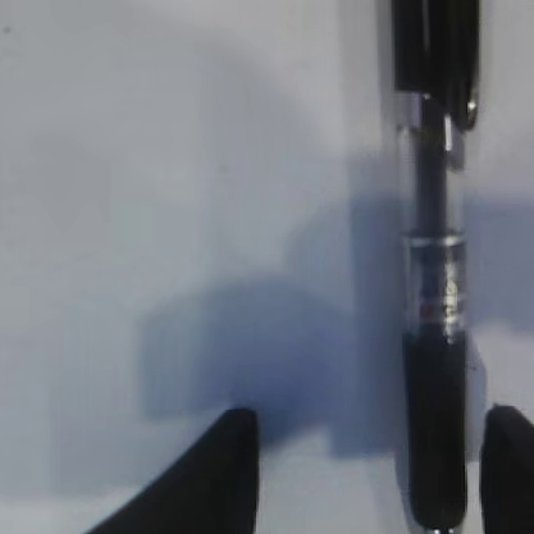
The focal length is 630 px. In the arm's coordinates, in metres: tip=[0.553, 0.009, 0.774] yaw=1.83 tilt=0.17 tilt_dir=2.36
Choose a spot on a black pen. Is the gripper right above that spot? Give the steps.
Black pen: pixel (436, 31)
Spot straight below the gripper: (367, 448)
Error right in the image ≈ 0.009 m
Error up in the image ≈ 0.074 m
Image right, in the arm's axes = (cos(yaw), sin(yaw)) = (cos(1.83), sin(1.83)) = (-0.256, 0.967)
Image up, in the arm's axes = (-sin(yaw), cos(yaw)) = (-0.967, -0.256)
Move = error right × image right + error up × image up = 0.009 × (-0.256, 0.967) + 0.074 × (-0.967, -0.256) = (-0.074, -0.010) m
Target = tip + move = (0.553, 0.009) + (-0.074, -0.010) = (0.479, -0.001) m
Length of the move = √((-0.074)² + (-0.010)²) = 0.075 m
Lined up (within 0.02 m)? 0.075 ≥ 0.02, so no
